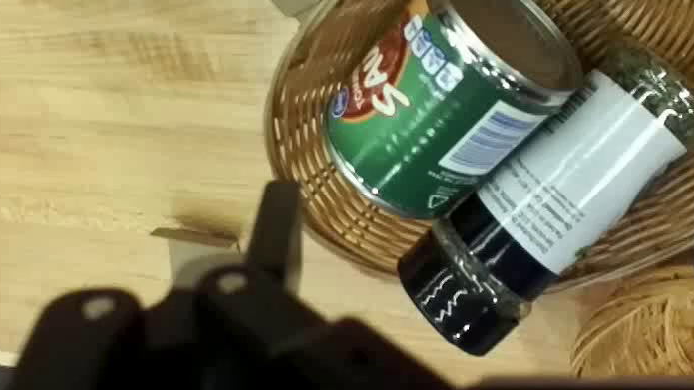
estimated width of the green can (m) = 0.061
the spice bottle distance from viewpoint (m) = 0.258
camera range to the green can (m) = 0.249
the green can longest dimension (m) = 0.097
